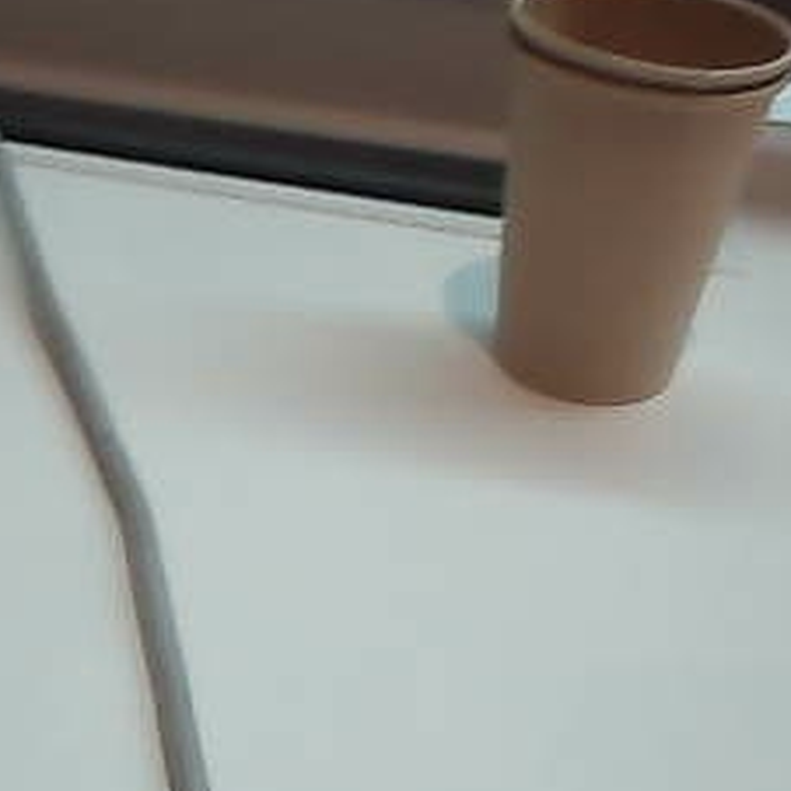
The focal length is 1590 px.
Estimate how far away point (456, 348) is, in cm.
47.4
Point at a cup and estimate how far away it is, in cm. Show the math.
Position in the image: (649, 85)
Opposite edges: (506, 186), (737, 198)
Size in pixels = sqrt((737 - 506)^2 + (198 - 186)^2) = 231 px
True size: about 6.0 cm
Depth = focal length * true size / size in pixels = 1590 * 6.0 / 231 = 41.3 cm
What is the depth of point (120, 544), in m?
0.38
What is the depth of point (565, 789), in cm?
31.7
